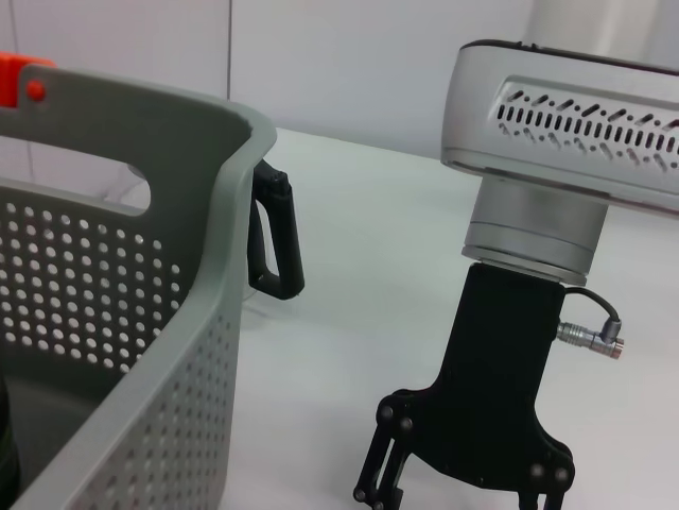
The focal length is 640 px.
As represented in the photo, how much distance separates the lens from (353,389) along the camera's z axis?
0.41m

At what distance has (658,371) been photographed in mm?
469

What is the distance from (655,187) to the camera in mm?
220

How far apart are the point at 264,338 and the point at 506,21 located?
0.49 metres

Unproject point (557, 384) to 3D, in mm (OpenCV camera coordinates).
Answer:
(153, 85, 443)

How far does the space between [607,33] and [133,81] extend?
0.19m

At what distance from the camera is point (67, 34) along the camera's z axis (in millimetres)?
512

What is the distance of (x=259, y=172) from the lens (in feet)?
1.38

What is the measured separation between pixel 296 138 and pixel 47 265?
0.51 metres

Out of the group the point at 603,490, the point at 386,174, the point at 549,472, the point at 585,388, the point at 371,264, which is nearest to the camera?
the point at 549,472

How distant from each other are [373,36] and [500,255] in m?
0.57

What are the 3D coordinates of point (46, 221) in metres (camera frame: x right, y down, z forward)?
(-0.142, -0.019, 0.322)

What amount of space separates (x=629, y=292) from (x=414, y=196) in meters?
0.23

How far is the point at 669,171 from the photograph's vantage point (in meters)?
0.22

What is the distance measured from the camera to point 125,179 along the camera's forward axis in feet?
2.09

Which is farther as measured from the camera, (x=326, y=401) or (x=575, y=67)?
(x=326, y=401)

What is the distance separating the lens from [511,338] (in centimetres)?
27.0

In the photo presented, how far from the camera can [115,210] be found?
0.31 meters

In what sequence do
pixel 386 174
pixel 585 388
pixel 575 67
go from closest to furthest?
pixel 575 67, pixel 585 388, pixel 386 174

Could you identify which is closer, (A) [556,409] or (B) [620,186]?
(B) [620,186]

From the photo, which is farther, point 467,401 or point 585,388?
point 585,388

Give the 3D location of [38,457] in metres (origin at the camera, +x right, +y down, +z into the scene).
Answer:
(-0.152, 0.102, 0.337)

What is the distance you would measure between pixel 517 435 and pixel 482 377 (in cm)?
2.8
